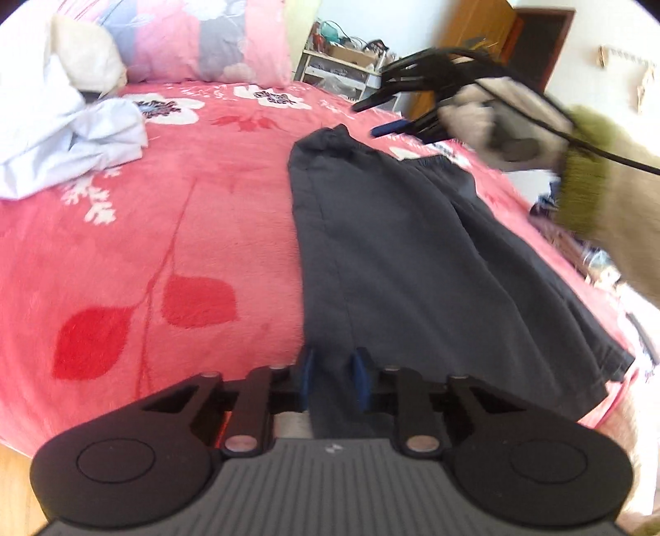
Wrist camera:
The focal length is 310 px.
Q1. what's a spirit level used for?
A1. it's used to check whether a surface is perfectly horizontal or vertical.

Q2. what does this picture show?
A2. it shows a bedroom where two grippers are positioned around a dark garment spread out on a bed.

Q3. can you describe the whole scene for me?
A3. a pair of dark grey shorts is laid out on a bed with a pink floral cover, with a gripper's black jaws at the bottom of the view. a gloved hand holding another black gripper reaches in from the right. there's a pillow, some bunched white fabric and a cluttered shelf further back.

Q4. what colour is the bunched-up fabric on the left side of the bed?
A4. it's white.

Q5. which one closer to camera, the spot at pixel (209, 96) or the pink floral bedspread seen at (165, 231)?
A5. the pink floral bedspread seen at (165, 231)

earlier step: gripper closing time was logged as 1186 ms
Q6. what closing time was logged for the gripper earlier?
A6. the gripper closing time was logged as 1186 ms.

